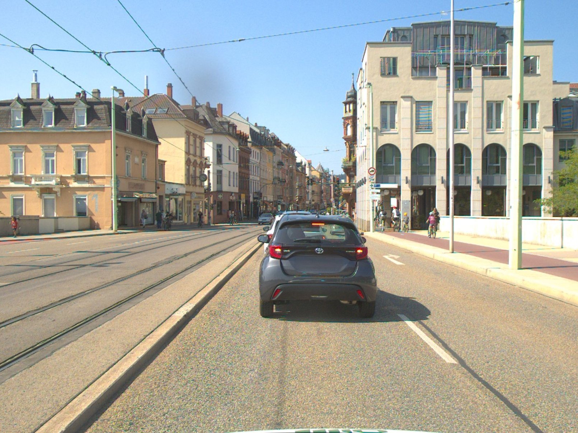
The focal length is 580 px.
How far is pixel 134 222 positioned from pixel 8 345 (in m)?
49.5

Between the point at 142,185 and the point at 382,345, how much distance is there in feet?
171

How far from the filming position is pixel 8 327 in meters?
7.85

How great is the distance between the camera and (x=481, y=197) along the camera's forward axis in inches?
1839

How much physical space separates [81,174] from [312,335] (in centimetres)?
4693

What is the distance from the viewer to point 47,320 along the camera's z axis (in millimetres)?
7930

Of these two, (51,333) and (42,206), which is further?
(42,206)

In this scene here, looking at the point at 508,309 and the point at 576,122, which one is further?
the point at 576,122

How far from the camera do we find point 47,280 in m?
12.9

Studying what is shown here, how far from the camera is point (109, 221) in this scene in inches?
1963

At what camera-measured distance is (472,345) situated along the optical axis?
6.86m

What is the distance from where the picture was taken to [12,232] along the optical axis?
3811cm

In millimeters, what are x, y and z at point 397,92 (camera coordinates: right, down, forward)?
(8820, -9642, 47052)

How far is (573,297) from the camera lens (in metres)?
10.3

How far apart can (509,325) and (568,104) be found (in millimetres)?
45019

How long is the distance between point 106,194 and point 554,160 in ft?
123

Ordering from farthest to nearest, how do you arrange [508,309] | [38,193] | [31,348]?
[38,193]
[508,309]
[31,348]

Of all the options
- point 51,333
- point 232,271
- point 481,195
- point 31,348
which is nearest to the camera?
point 31,348

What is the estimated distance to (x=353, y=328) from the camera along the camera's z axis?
804cm

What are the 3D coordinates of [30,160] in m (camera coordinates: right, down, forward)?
(-22.11, -4.61, 50.78)

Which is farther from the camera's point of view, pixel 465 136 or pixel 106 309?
pixel 465 136

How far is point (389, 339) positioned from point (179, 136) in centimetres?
6441

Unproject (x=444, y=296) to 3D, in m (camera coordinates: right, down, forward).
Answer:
(2.95, 1.45, 10.99)
